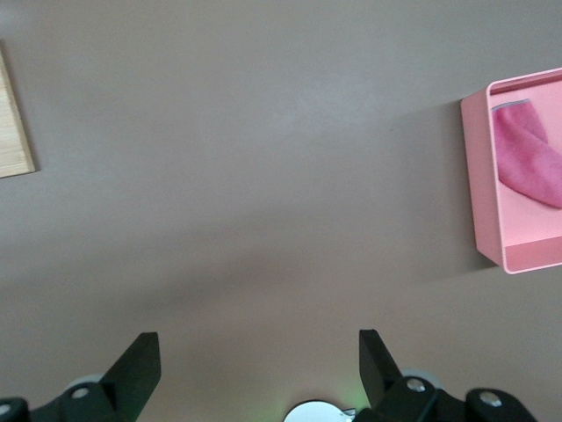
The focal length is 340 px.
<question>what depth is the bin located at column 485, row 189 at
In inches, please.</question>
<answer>23.4 in</answer>
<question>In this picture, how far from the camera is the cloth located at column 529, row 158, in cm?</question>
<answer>61.3 cm</answer>
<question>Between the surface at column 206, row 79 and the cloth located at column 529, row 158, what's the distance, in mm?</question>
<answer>608 mm</answer>
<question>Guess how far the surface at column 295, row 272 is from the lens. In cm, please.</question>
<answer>68.3 cm</answer>
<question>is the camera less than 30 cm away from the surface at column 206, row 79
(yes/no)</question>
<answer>No</answer>
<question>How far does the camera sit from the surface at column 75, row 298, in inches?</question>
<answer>27.3 in</answer>
